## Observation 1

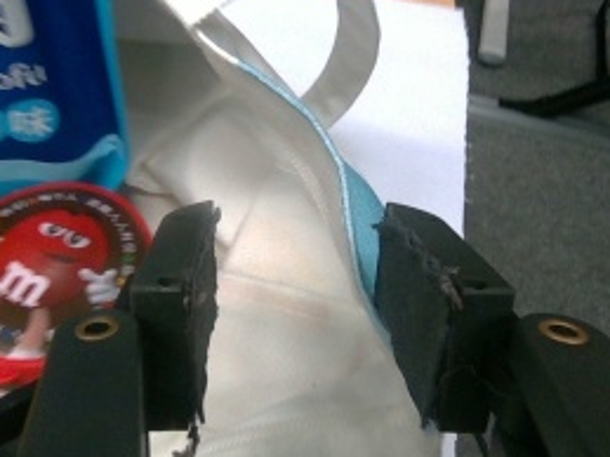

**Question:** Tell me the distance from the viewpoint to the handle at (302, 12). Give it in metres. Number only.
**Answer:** 0.369

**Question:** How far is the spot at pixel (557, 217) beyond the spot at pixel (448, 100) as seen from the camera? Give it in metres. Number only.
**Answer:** 0.824

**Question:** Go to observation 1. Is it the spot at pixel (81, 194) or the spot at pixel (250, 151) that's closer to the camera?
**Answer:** spot at pixel (81, 194)

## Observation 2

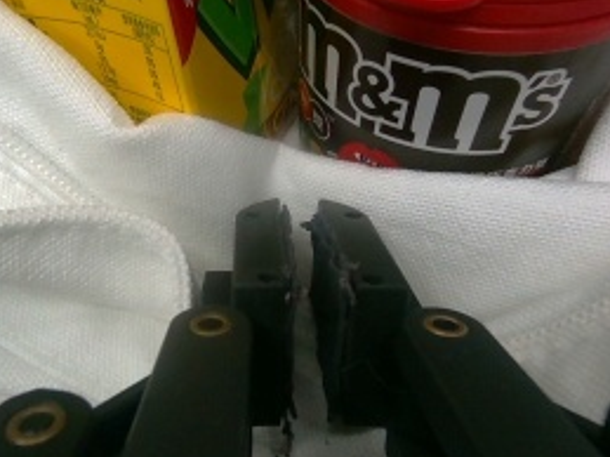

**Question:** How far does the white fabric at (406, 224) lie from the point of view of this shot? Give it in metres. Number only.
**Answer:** 0.092

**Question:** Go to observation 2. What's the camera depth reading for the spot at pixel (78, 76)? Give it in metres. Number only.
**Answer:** 0.100

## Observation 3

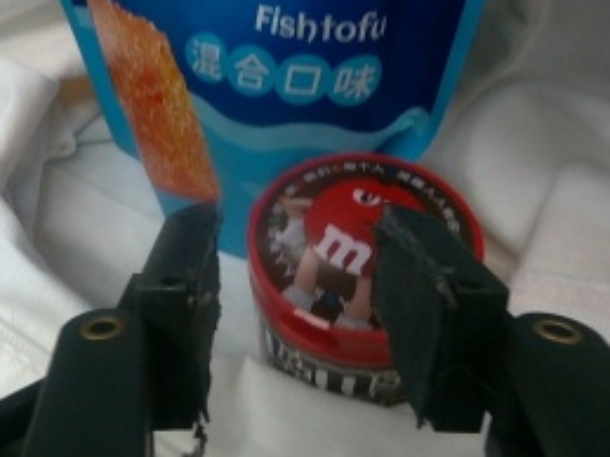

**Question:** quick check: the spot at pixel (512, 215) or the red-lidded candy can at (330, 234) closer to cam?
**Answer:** red-lidded candy can at (330, 234)

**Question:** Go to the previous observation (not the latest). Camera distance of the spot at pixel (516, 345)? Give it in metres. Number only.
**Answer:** 0.094

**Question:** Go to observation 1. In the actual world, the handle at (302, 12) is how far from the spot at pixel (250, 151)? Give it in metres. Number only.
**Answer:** 0.206

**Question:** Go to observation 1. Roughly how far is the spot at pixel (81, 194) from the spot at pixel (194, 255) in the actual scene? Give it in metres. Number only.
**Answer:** 0.103

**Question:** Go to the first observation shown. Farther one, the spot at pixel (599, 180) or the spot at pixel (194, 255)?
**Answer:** spot at pixel (599, 180)

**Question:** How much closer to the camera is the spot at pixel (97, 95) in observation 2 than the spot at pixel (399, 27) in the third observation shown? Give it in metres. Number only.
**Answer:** 0.042

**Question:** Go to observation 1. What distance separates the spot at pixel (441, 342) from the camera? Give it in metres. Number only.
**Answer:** 0.076

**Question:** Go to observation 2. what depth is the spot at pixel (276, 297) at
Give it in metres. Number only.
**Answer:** 0.071

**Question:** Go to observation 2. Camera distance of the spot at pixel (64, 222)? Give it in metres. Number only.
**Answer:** 0.076

